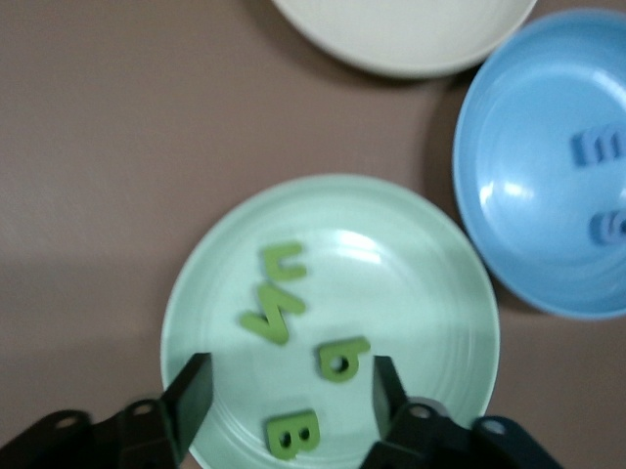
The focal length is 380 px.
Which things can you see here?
Plates, foam-like letters, a gripper, a tabletop
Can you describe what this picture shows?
A black gripper is over a pale green plate holding green letters, with a blue dish and a white dish nearby on a brownish surface.
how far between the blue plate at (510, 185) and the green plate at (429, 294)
0.091 metres
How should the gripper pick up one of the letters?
Pinch it gently by its opposite edges and lift it straight up.
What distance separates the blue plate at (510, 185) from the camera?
0.247 metres
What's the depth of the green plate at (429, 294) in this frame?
0.235 metres
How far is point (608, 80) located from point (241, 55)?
0.245 metres
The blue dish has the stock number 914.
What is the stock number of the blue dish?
914
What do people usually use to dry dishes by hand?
A tea towel
